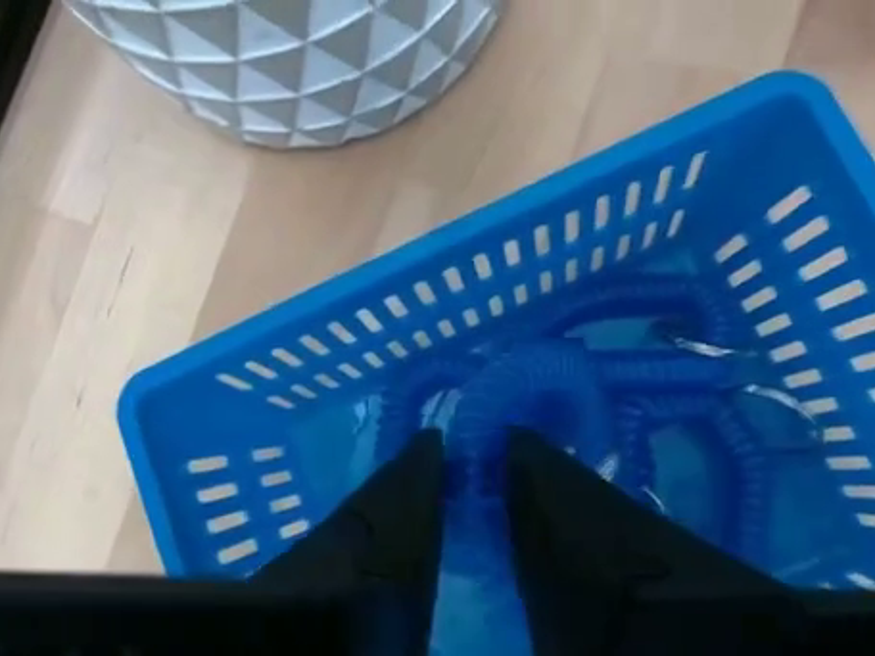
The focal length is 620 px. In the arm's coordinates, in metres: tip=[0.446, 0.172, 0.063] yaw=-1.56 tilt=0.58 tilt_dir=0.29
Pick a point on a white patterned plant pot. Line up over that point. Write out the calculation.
White patterned plant pot: at (304, 73)
Where the gripper would land: (483, 466)
Gap right in the image: about -0.038 m
Gap up in the image: about 0.094 m
Image right, in the arm's axes = (cos(yaw), sin(yaw)) = (cos(-1.56), sin(-1.56)) = (0.011, -1.000)
Image up, in the arm's axes = (-sin(yaw), cos(yaw)) = (1.000, 0.011)
Move = gap right * image right + gap up * image up = -0.038 * (0.011, -1.000) + 0.094 * (1.000, 0.011) = (0.094, 0.039) m
Target = tip + move = (0.446, 0.172) + (0.094, 0.039) = (0.540, 0.211) m
Distance to move = sqrt(0.094^2 + 0.039^2) = 0.102 m
Lined up already (within 0.02 m)? 0.102 >= 0.02, so no
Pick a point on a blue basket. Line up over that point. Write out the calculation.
Blue basket: at (741, 190)
Where the gripper would land: (483, 466)
Gap right in the image: about 0.061 m
Gap up in the image: about 0.058 m
Image right, in the arm's axes = (cos(yaw), sin(yaw)) = (cos(-1.56), sin(-1.56)) = (0.011, -1.000)
Image up, in the arm's axes = (-sin(yaw), cos(yaw)) = (1.000, 0.011)
Move = gap right * image right + gap up * image up = 0.061 * (0.011, -1.000) + 0.058 * (1.000, 0.011) = (0.059, -0.060) m
Target = tip + move = (0.446, 0.172) + (0.059, -0.060) = (0.505, 0.112) m
Distance to move = sqrt(0.059^2 + (-0.060)^2) = 0.084 m
Lined up already (within 0.02 m)? 0.084 >= 0.02, so no
